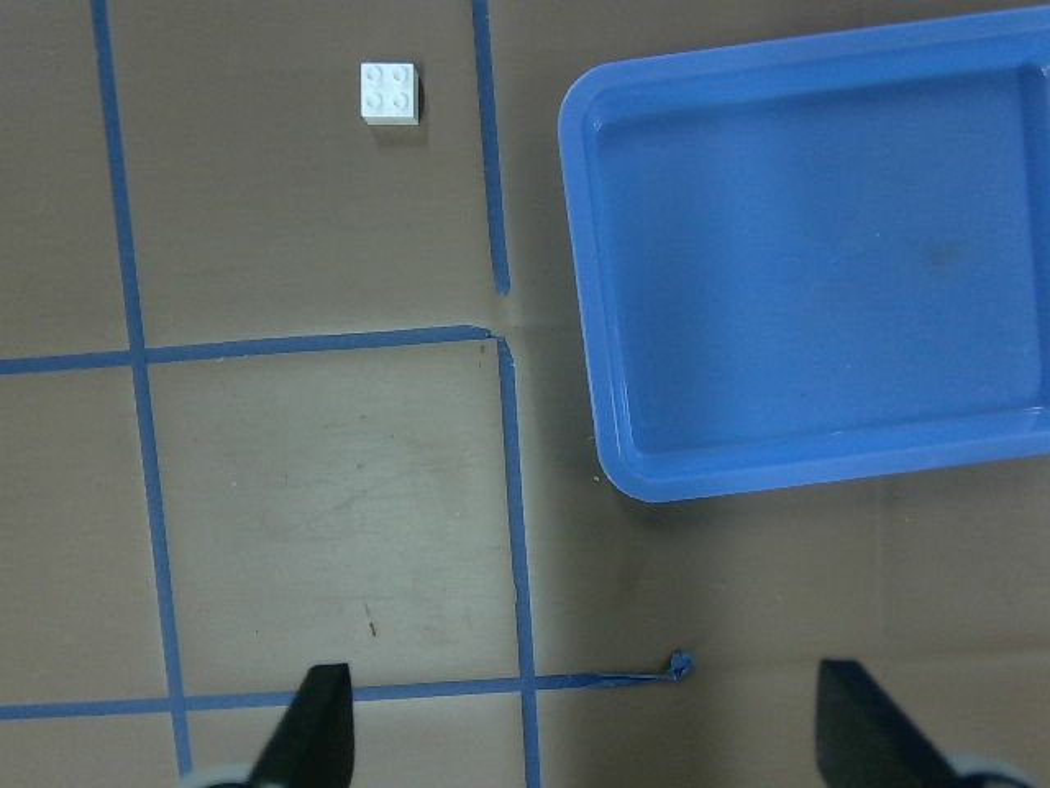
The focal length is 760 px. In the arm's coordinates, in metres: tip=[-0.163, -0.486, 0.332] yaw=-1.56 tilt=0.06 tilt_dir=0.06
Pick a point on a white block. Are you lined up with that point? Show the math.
White block: at (388, 82)
Going straight down, the gripper lands at: (554, 455)
Offset right in the picture ≈ -0.098 m
Offset up in the picture ≈ 0.235 m
Picture right, in the arm's axes = (cos(yaw), sin(yaw)) = (cos(-1.56), sin(-1.56)) = (0.011, -1.000)
Picture up, in the arm's axes = (-sin(yaw), cos(yaw)) = (1.000, 0.011)
Move = offset right * picture right + offset up * picture up = -0.098 * (0.011, -1.000) + 0.235 * (1.000, 0.011) = (0.234, 0.101) m
New position = tip + move = (-0.163, -0.486) + (0.234, 0.101) = (0.071, -0.385) m
Distance to move = sqrt(0.234^2 + 0.101^2) = 0.255 m
Lined up (within 0.02 m)? 0.255 >= 0.02, so no
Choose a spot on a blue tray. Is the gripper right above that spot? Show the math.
Blue tray: at (811, 217)
Going straight down, the gripper lands at: (554, 455)
Offset right in the picture ≈ 0.167 m
Offset up in the picture ≈ 0.151 m
Picture right, in the arm's axes = (cos(yaw), sin(yaw)) = (cos(-1.56), sin(-1.56)) = (0.011, -1.000)
Picture up, in the arm's axes = (-sin(yaw), cos(yaw)) = (1.000, 0.011)
Move = offset right * picture right + offset up * picture up = 0.167 * (0.011, -1.000) + 0.151 * (1.000, 0.011) = (0.153, -0.165) m
New position = tip + move = (-0.163, -0.486) + (0.153, -0.165) = (-0.010, -0.651) m
Distance to move = sqrt(0.153^2 + (-0.165)^2) = 0.225 m
Lined up (within 0.02 m)? 0.225 >= 0.02, so no
